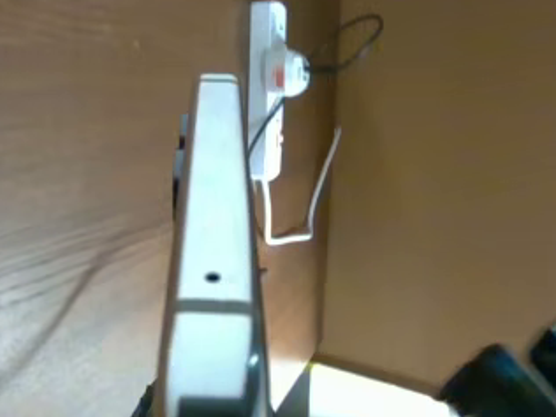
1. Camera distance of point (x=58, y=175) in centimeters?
It's about 37.8 cm away.
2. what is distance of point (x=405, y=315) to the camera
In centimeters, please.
Maybe 107.7 cm.
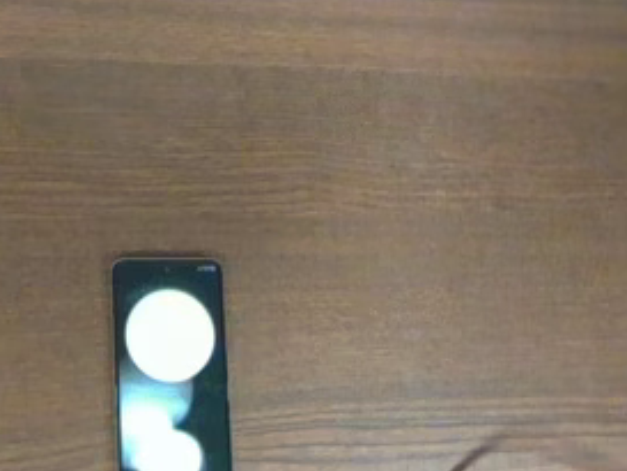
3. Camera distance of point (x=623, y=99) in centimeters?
It's about 65.9 cm away.
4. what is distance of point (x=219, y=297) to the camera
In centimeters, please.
Maybe 47.2 cm.
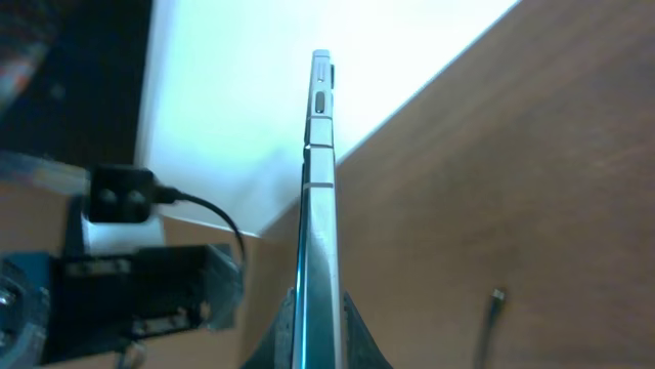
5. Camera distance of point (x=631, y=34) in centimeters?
It's about 28.2 cm away.
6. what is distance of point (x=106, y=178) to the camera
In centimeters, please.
Maybe 24.1 cm.
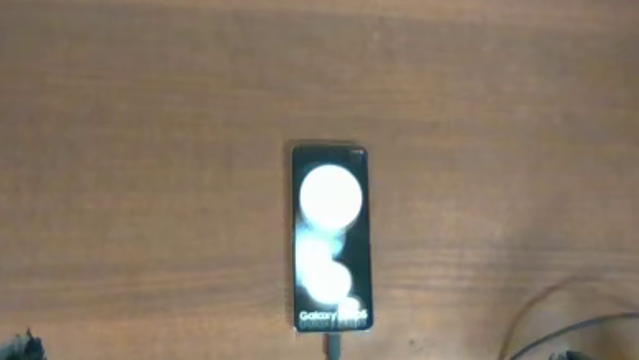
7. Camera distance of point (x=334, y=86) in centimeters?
It's about 51.0 cm away.
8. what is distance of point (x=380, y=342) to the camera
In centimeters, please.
Maybe 47.1 cm.
